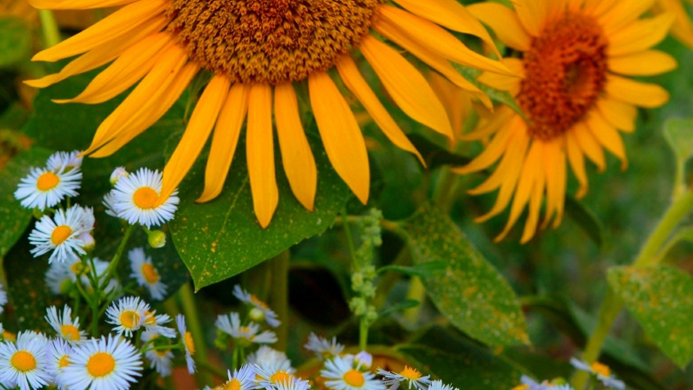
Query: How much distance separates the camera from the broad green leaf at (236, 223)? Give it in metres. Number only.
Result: 0.551
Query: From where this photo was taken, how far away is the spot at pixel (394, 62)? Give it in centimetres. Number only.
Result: 55.1
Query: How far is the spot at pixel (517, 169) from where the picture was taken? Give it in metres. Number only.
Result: 0.609
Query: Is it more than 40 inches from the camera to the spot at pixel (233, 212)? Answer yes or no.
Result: no
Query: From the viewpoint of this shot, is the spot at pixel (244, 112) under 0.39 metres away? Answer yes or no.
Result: no
